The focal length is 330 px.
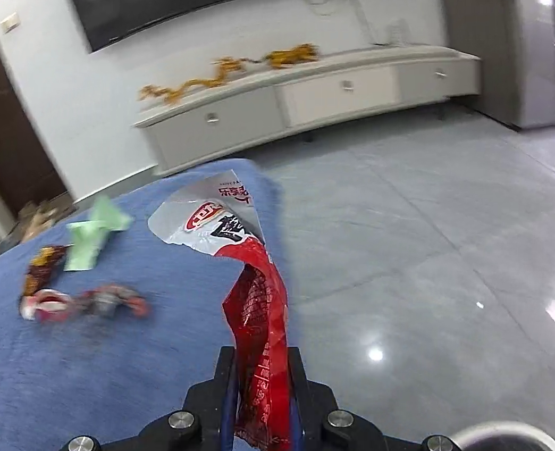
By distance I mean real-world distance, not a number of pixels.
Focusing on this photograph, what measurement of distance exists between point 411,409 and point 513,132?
1611 mm

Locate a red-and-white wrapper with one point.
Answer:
(259, 309)

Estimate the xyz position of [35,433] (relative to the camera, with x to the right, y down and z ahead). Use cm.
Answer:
(-20.1, 16.4, 17.3)

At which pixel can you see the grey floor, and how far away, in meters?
[450,277], 0.790 meters

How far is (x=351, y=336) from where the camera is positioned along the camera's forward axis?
2.373ft

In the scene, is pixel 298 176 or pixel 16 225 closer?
pixel 298 176

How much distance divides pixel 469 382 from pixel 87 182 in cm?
195.0

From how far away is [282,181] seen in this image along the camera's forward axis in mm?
1389

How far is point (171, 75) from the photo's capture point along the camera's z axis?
147.5cm

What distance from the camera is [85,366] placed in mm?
222

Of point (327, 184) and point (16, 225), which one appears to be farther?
point (16, 225)

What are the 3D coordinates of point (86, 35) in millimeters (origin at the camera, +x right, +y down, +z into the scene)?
(-871, -951, 1171)

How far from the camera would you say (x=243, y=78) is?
144.6 centimetres

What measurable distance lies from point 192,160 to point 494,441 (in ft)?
4.839

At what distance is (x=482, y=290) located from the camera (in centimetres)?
72.9

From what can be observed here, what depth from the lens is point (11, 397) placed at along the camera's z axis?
20.6 centimetres

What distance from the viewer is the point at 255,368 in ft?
0.311

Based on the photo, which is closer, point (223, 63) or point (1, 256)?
point (1, 256)

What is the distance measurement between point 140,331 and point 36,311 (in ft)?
0.463
